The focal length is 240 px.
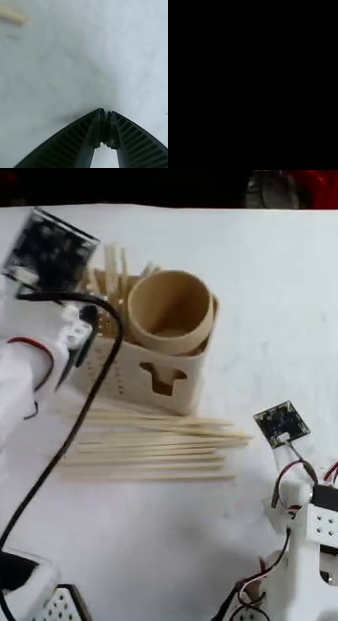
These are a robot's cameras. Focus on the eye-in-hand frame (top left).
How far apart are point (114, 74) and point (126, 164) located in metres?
0.054

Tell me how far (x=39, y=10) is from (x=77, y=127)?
0.061m

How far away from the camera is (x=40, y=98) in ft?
0.444

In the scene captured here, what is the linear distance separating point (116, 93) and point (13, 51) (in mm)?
59

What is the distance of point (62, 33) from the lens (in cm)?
12.5

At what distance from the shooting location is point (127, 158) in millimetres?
94

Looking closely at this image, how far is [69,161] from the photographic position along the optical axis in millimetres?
94

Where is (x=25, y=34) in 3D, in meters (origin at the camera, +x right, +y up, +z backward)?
(-0.029, 0.025, -0.125)

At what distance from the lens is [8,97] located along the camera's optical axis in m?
0.135

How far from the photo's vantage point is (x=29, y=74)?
0.131 metres

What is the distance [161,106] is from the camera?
139 mm

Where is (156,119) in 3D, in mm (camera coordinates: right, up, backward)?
(43, -21, -141)

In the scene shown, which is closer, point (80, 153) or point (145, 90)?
point (80, 153)

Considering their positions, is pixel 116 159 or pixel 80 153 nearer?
pixel 80 153

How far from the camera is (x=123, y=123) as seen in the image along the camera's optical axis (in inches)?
4.66

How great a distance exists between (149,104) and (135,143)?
0.042m

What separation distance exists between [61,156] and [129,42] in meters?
0.067

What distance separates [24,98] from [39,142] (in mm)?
27

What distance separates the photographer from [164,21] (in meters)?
0.123

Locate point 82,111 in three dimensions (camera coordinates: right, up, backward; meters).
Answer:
(-0.001, -0.016, -0.138)
